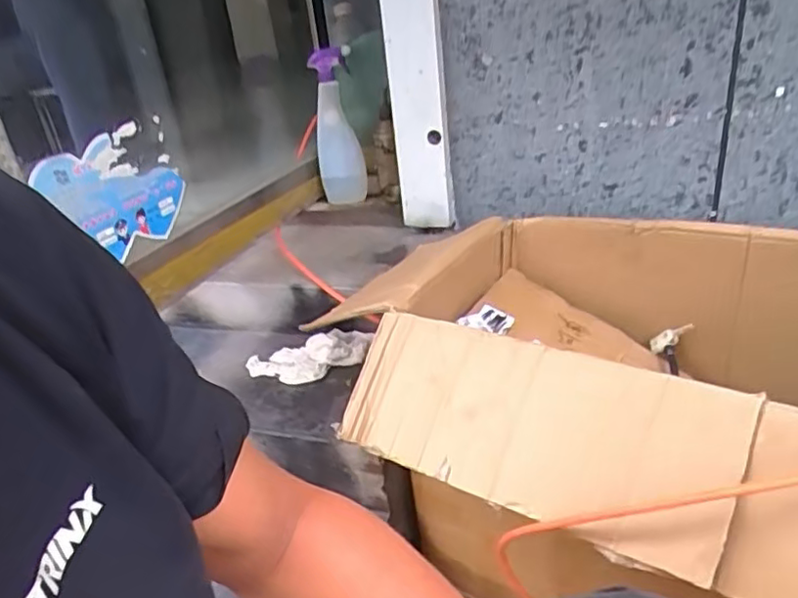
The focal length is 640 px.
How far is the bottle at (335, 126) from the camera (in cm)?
133.1
